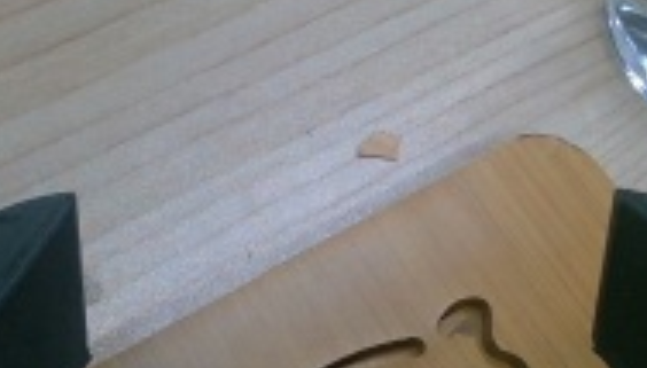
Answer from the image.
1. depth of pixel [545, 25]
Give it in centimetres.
Roughly 17.6 cm from the viewpoint.
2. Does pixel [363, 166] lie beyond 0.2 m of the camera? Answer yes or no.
no
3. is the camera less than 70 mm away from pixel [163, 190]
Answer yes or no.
no
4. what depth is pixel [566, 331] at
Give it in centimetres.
That's 13.4 cm.
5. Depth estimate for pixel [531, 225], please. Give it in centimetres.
14.2 cm or so.
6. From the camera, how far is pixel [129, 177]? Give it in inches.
Close to 5.5 in.
